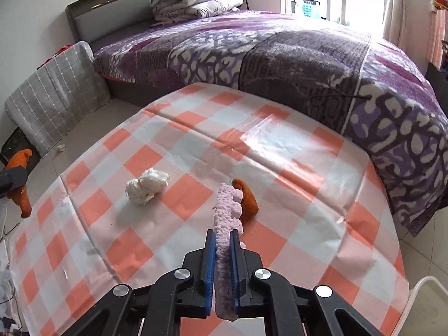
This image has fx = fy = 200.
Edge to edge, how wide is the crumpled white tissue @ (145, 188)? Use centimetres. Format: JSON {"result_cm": 3.4}
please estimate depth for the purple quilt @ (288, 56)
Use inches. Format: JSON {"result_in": 13.4}
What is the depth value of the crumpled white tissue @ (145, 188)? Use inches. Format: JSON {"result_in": 9.6}
